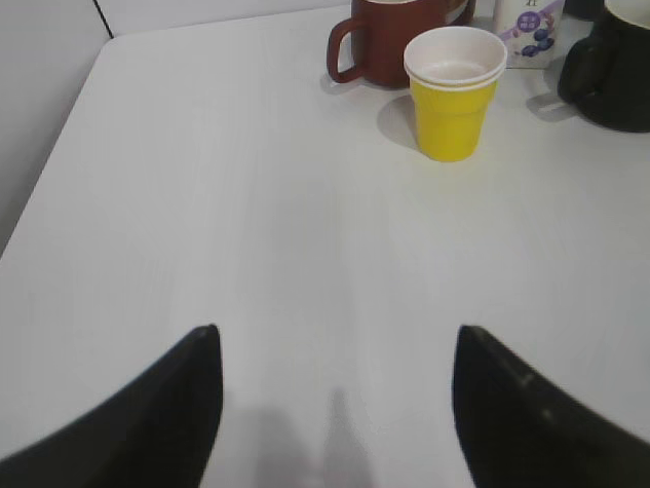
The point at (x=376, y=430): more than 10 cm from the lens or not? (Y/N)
Y
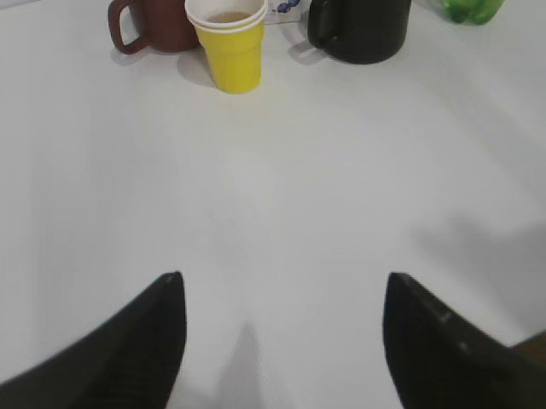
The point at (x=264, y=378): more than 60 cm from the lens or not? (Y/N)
N
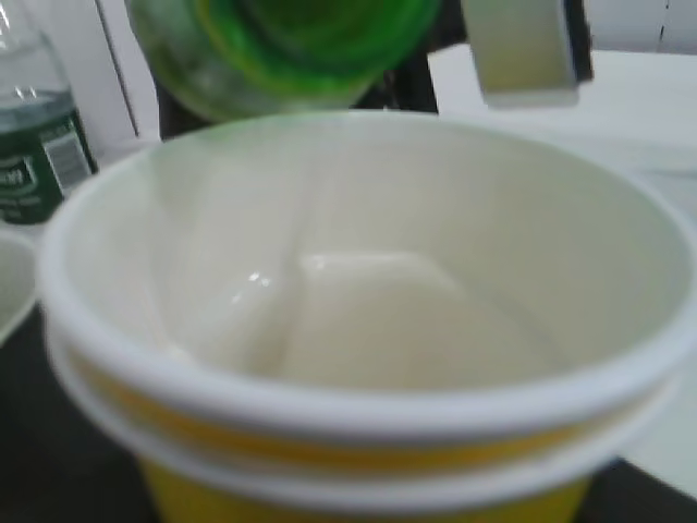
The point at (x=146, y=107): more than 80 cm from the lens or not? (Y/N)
N
